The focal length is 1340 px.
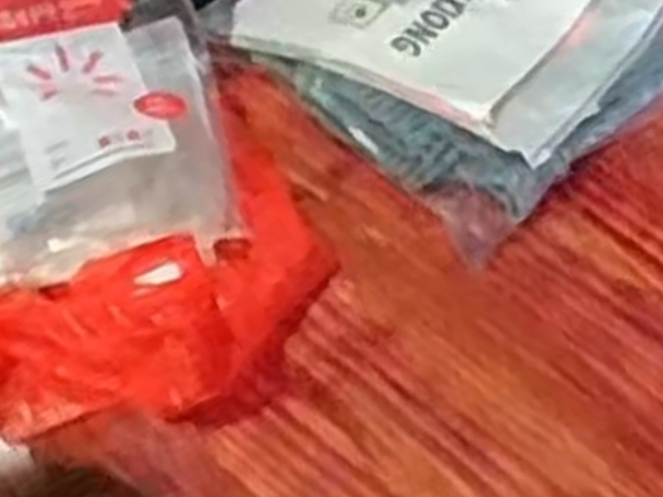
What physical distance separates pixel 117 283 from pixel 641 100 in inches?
15.66

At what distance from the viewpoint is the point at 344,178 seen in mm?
981

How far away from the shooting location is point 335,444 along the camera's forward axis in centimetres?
86.9

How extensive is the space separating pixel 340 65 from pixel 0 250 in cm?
25.9

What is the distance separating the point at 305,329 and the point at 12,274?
19.0 cm

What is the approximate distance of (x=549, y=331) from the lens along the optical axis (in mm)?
909

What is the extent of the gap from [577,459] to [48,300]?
1.152 ft

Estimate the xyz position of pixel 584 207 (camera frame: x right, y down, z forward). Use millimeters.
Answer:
(182, -29, 957)

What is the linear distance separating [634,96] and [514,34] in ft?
0.335

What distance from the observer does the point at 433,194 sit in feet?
3.145

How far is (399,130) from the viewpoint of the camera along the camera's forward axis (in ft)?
3.137

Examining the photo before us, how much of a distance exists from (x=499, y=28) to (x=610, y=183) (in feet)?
0.474

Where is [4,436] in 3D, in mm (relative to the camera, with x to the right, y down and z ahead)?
(-193, 112, 873)

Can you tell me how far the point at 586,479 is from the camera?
850 mm

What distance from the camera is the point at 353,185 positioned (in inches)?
38.46

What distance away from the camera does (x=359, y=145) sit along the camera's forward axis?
0.975 metres

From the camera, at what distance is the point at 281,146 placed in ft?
3.251

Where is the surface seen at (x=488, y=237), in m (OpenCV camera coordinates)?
(0.110, -0.007, 0.938)
